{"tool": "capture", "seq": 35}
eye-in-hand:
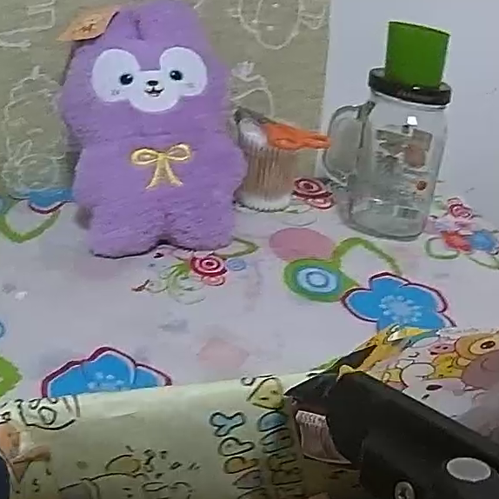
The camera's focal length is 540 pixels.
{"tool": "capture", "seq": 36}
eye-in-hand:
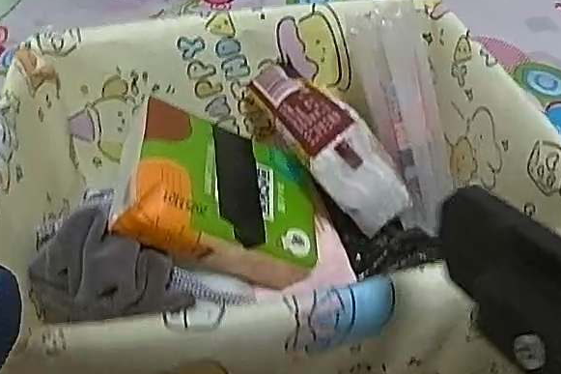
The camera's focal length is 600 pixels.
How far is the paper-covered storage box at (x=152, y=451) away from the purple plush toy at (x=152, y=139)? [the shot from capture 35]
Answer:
Best guess: 27.4 cm.
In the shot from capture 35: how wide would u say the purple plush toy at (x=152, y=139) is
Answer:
The purple plush toy at (x=152, y=139): about 13.3 cm.
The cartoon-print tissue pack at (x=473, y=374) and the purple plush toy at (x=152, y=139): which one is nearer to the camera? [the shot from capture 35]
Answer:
The cartoon-print tissue pack, I think.
